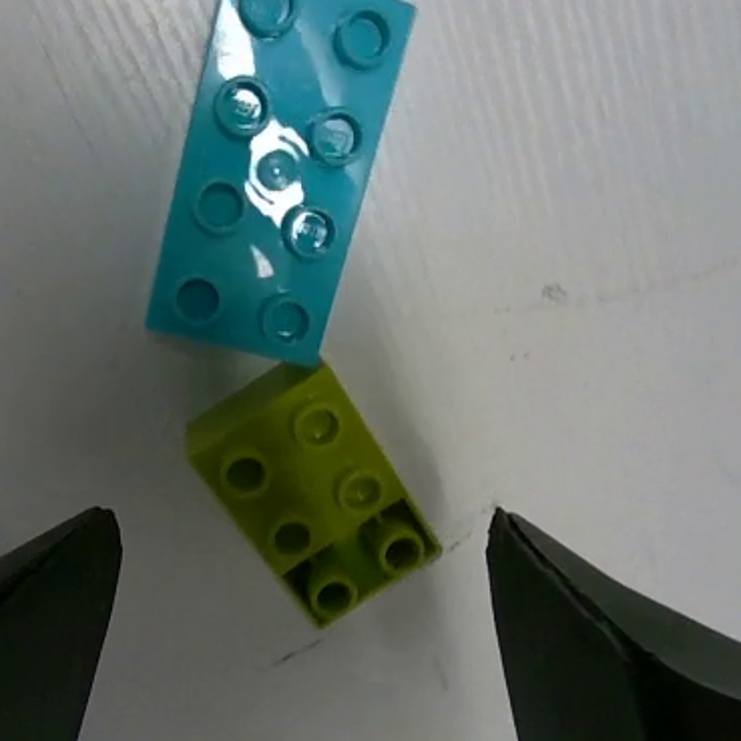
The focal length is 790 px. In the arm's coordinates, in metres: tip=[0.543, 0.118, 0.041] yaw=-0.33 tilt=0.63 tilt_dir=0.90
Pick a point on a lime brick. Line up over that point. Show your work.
Lime brick: at (314, 486)
Spot straight below the gripper: (298, 520)
Error right in the image ≈ 0.003 m
Error up in the image ≈ 0.006 m
Image right, in the arm's axes = (cos(yaw), sin(yaw)) = (cos(-0.33), sin(-0.33)) = (0.946, -0.324)
Image up, in the arm's axes = (-sin(yaw), cos(yaw)) = (0.324, 0.946)
Move = error right * image right + error up * image up = 0.003 * (0.946, -0.324) + 0.006 * (0.324, 0.946) = (0.005, 0.005) m
New position = tip + move = (0.543, 0.118) + (0.005, 0.005) = (0.548, 0.123) m
Length of the move = sqrt(0.005^2 + 0.005^2) = 0.007 m
Already lined up (within 0.02 m)? 0.007 < 0.02, so yes
